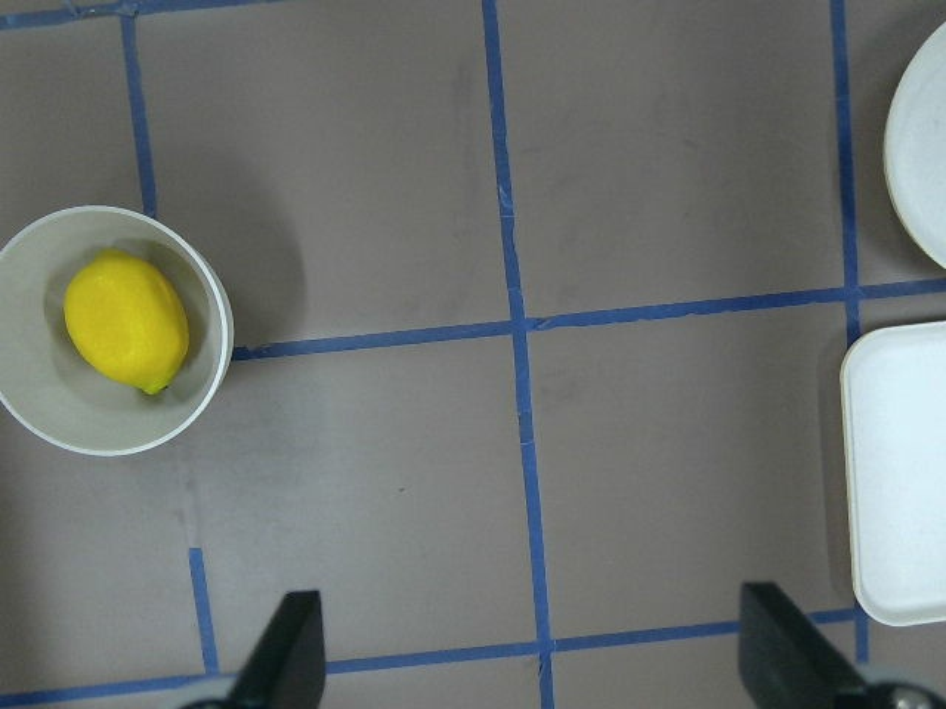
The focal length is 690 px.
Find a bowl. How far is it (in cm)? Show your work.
Pixel: (45, 418)
Opposite edges: (116, 207), (116, 455)
Apparent span = 455 - 207 = 248 px
True span ≈ 15.2 cm
Depth = focal length · true span / apparent span = 690 · 15.2 / 248 = 42.3 cm
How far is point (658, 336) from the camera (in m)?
0.489
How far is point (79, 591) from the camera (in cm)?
50.0
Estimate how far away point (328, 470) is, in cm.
49.4
